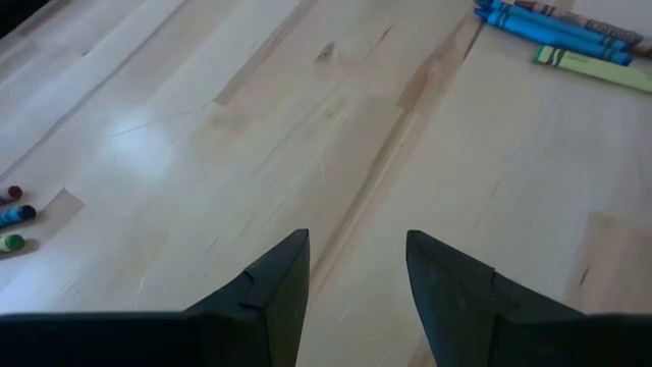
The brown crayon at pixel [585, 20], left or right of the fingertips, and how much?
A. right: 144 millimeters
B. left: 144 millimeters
A. right: 144 millimeters
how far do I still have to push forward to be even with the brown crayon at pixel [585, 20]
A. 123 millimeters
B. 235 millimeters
A. 123 millimeters
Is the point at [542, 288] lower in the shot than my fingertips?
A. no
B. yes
B. yes
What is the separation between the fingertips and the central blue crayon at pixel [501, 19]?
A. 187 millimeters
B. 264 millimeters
A. 187 millimeters
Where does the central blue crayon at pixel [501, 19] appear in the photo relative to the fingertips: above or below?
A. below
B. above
B. above
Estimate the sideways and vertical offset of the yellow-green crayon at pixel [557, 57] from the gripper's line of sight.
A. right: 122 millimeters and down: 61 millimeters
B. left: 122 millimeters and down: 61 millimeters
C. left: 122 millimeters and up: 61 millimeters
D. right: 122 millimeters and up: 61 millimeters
D. right: 122 millimeters and up: 61 millimeters
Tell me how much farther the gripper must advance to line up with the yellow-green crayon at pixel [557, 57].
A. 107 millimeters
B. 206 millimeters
A. 107 millimeters
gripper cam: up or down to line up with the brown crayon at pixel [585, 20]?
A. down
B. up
B. up
